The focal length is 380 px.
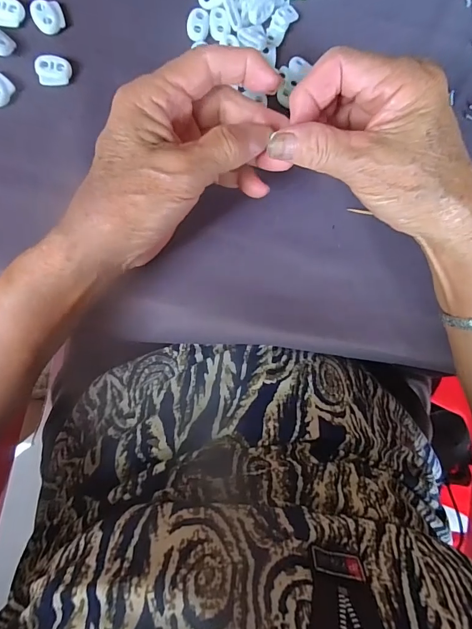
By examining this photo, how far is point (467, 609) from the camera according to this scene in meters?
0.177

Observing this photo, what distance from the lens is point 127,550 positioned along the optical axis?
0.573ft

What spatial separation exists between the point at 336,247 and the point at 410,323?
0.081 metres

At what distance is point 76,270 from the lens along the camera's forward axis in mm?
195

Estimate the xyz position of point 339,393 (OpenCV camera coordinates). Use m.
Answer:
(0.074, 0.056, 0.272)

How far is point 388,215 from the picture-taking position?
202 mm

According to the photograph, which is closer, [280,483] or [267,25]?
[280,483]

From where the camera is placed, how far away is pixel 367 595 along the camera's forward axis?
0.576 feet

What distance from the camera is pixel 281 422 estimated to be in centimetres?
24.7

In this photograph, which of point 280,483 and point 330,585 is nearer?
point 330,585

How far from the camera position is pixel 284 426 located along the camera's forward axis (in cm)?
24.5

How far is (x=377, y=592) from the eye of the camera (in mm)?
178

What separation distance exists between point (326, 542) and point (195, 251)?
0.182 metres

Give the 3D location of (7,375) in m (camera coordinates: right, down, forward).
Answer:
(-0.124, 0.033, 0.212)

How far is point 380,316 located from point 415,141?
0.445ft

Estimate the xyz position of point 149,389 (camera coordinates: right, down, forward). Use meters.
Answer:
(-0.062, 0.054, 0.278)

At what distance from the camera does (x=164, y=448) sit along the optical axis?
9.69 inches

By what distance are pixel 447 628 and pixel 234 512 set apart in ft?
0.334

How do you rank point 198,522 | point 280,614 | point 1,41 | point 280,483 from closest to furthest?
point 280,614
point 198,522
point 280,483
point 1,41

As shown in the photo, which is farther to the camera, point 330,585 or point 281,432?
point 281,432

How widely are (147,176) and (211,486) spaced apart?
16.7 cm

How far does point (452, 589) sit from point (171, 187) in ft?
0.773

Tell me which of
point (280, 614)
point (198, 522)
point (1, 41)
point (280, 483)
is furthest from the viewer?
point (1, 41)
